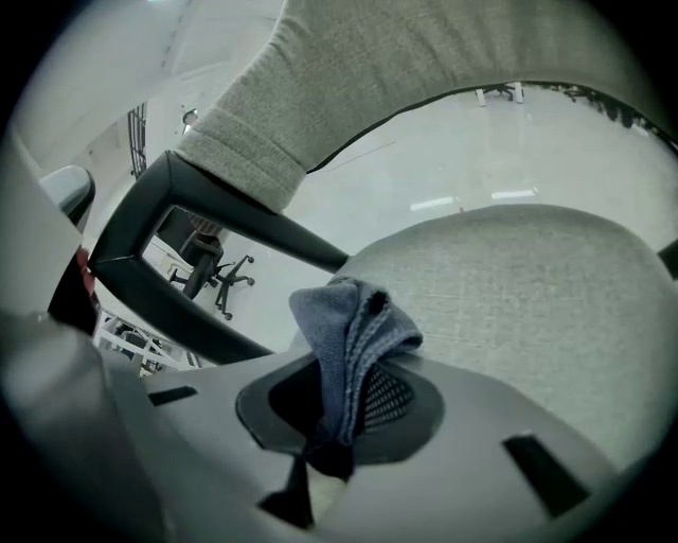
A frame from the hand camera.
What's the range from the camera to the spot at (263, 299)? 108.0 cm
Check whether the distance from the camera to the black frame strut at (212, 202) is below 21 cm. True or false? True
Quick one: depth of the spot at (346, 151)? 180.7 cm
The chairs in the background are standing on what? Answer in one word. Floor
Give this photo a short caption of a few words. Gripper holding cloth by grey chair
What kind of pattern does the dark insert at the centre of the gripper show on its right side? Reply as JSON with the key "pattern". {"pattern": "mesh"}
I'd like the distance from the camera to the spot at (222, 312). 114.5 cm
